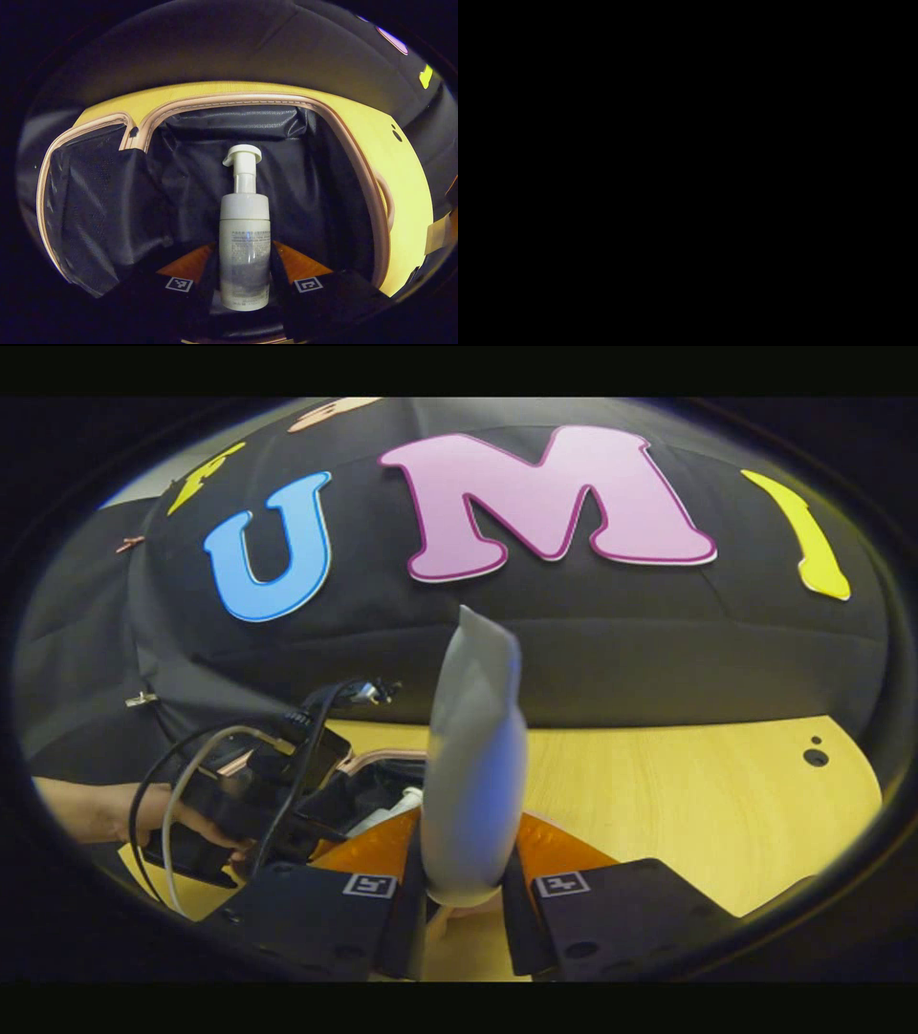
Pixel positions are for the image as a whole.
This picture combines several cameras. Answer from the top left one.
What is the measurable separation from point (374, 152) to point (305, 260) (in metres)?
0.36

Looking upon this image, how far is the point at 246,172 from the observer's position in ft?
0.46

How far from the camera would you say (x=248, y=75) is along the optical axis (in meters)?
0.27

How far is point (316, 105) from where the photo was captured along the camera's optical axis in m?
0.16

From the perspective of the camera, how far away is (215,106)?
6.56 inches

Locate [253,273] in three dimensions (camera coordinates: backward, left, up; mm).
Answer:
(-94, -16, -89)

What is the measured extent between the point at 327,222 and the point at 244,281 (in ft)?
0.43

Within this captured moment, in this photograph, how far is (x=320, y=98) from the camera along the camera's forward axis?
295 millimetres

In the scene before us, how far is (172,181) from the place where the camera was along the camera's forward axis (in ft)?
0.57

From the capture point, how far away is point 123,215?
0.10m

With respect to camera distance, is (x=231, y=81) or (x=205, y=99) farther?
(x=231, y=81)

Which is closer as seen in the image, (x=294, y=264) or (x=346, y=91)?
(x=294, y=264)

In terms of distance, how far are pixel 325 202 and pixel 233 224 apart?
12.9 centimetres

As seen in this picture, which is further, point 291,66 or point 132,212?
point 291,66

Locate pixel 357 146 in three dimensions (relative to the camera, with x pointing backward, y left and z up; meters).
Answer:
(-0.118, -0.133, 0.032)

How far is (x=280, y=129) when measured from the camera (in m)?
0.18

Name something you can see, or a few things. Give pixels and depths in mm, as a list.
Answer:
- open suitcase (360,157): 113 mm
- white pump bottle (244,224): 112 mm

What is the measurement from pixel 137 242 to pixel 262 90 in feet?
1.16
